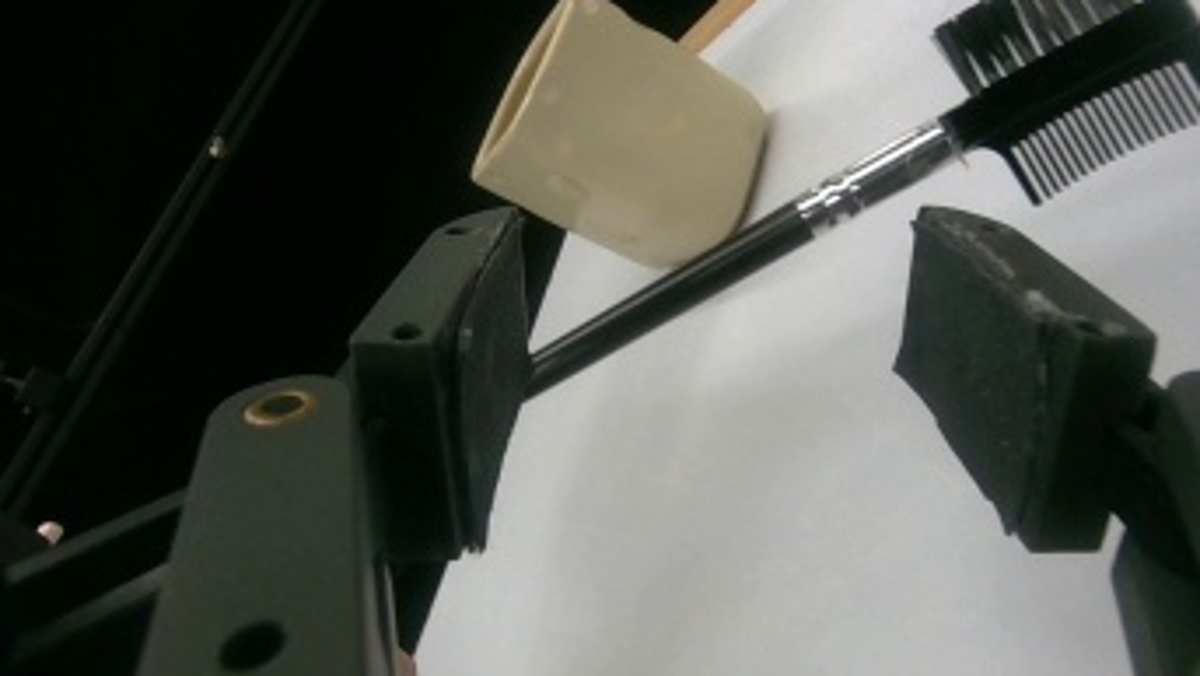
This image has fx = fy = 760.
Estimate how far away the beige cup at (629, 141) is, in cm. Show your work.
Real span ≈ 9.3 cm
Edge pixels: (581, 232), (681, 47)
Span in the image = √((681 − 581)² + (232 − 47)²) = 210 px
Distance from the camera = focal length × real span / span in the image = 760 × 9.3 / 210 = 33.7 cm
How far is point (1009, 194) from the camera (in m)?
0.21
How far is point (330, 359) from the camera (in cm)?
114.0
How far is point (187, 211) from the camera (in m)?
1.09
